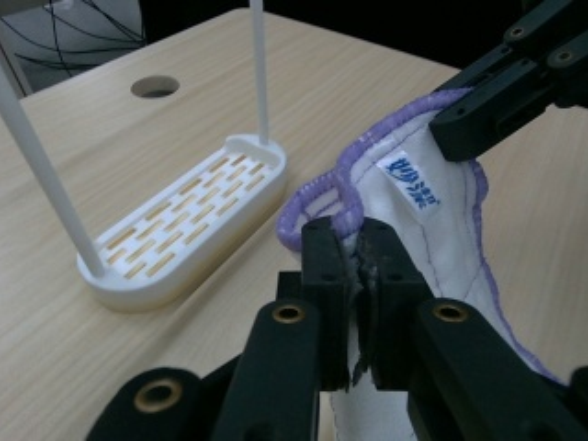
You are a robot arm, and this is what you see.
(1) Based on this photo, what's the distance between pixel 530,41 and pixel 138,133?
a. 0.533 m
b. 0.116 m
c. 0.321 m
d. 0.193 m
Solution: c
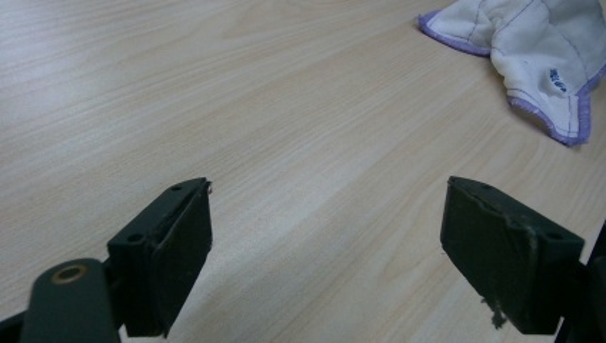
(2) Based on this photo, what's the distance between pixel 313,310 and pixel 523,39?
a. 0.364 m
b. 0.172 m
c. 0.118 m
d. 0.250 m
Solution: d
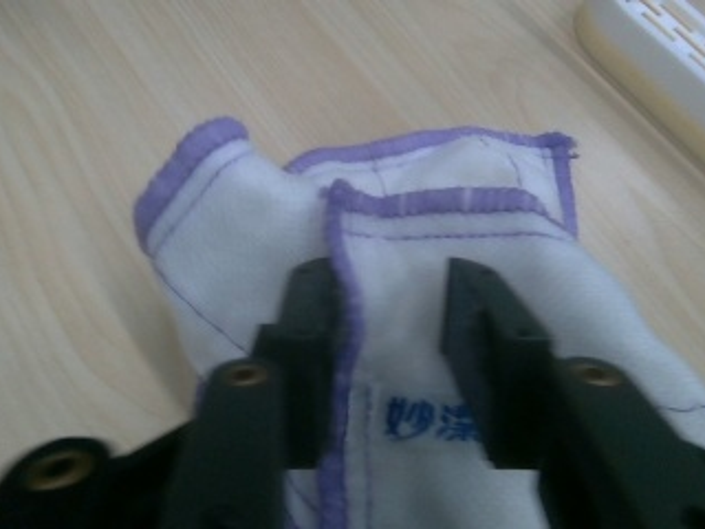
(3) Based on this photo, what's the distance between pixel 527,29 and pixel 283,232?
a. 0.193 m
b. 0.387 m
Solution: a
